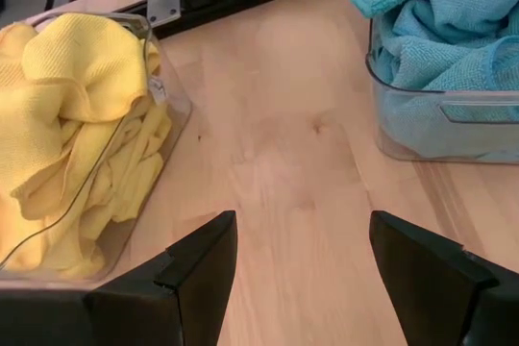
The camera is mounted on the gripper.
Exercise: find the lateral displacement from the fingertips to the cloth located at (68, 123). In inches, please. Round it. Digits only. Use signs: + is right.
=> -7
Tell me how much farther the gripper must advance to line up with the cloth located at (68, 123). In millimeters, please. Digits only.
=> 152
